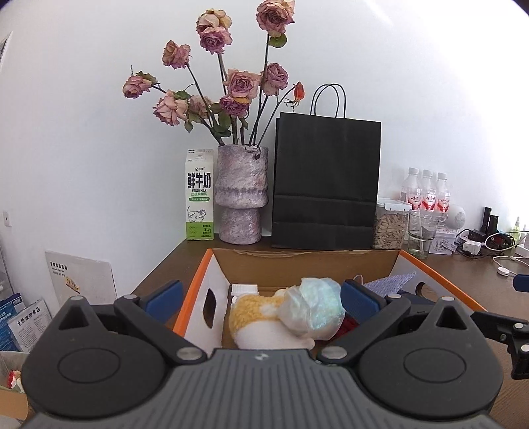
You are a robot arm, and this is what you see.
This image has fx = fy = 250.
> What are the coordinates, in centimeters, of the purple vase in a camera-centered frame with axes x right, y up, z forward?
(-4.8, 8.1, 55.9)
